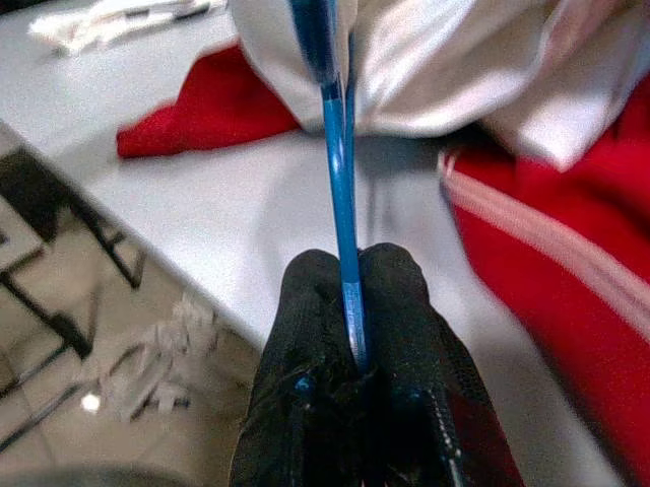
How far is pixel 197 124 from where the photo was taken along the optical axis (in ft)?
0.901

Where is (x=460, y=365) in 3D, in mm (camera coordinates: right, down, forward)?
(21, 20, 63)

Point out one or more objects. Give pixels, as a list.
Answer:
- blue plastic hanger (340, 194)

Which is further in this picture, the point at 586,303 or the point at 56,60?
the point at 56,60

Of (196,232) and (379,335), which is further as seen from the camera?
(196,232)

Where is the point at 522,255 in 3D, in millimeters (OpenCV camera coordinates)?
(74, 6, 154)

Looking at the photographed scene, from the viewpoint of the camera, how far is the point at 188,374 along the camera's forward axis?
934mm

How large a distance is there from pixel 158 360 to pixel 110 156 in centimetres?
75.1

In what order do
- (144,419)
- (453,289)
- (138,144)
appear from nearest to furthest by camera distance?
(453,289) < (138,144) < (144,419)

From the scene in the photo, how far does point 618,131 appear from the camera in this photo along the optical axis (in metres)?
0.169

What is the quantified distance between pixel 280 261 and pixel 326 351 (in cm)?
14.2

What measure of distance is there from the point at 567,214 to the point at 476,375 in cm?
12.0

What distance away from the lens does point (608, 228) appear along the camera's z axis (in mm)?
148

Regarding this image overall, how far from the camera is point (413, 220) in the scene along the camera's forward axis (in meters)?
0.208

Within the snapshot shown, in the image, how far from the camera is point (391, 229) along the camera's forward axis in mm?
206

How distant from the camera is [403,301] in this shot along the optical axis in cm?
7.4

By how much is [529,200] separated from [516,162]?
1.12 inches

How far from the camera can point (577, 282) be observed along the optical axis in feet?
0.450
